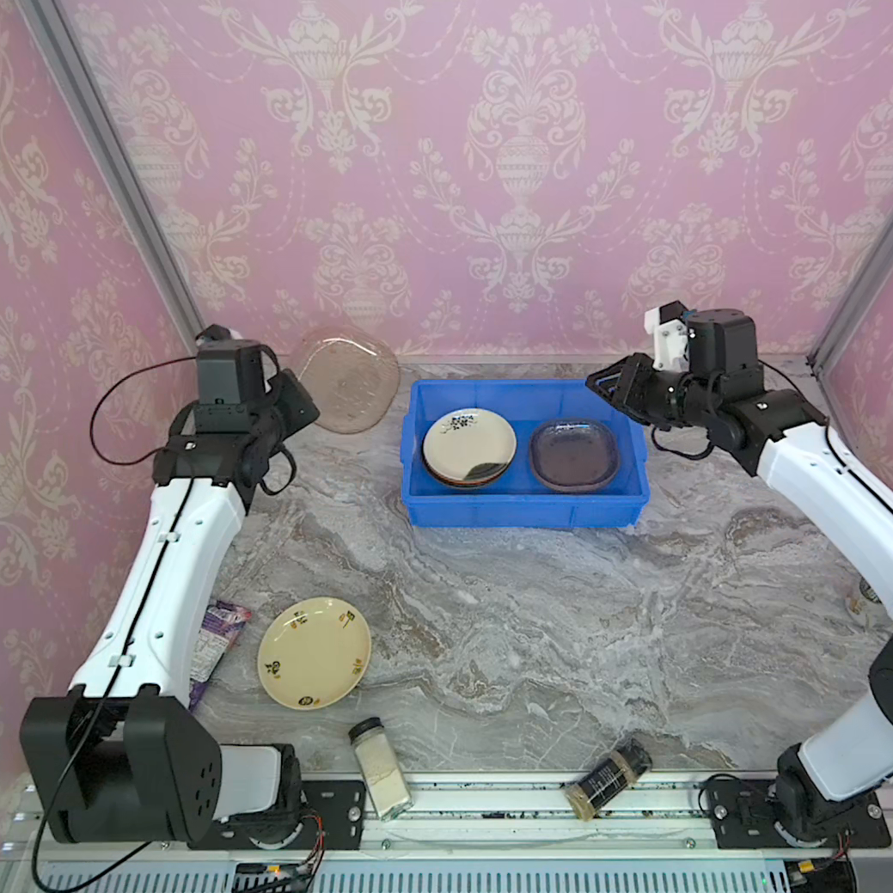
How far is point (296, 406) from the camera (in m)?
0.725
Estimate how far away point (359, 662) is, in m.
0.863
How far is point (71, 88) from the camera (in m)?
0.848
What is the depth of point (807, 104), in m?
0.888
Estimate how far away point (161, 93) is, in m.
0.887
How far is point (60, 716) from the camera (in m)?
0.400
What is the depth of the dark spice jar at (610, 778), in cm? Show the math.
Edges: (573, 809), (647, 746)
Real size ≈ 11.3 cm
Size in pixels = √((647 - 573)² + (809 - 746)²) = 97 px
Focal length ≈ 640 px
Depth = focal length · real size / size in pixels = 640 · 11.3 / 97 = 74.6 cm
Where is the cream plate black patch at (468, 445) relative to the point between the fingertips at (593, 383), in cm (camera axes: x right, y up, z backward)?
-16.7, -9.0, -23.1
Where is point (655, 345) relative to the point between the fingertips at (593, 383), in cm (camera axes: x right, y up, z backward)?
6.0, 4.1, 7.6
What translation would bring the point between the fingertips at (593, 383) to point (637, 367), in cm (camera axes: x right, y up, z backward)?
3.1, 1.2, 10.7
